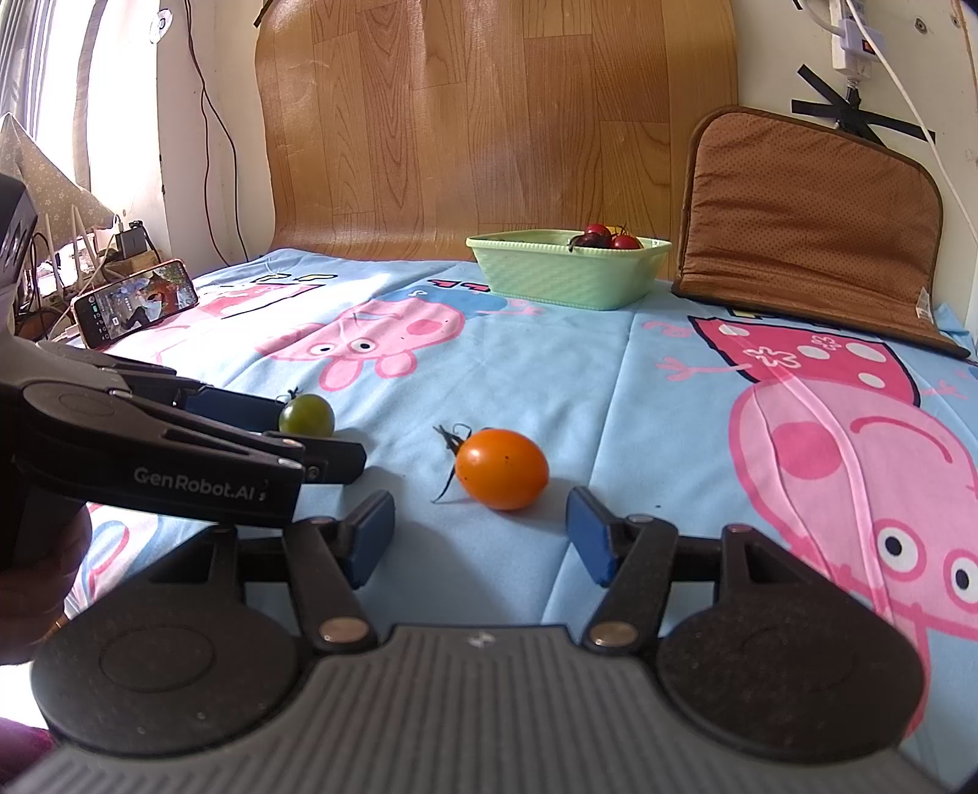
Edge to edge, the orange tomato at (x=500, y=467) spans 3.4 centimetres.
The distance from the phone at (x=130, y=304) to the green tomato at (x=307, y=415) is 40.9 centimetres.
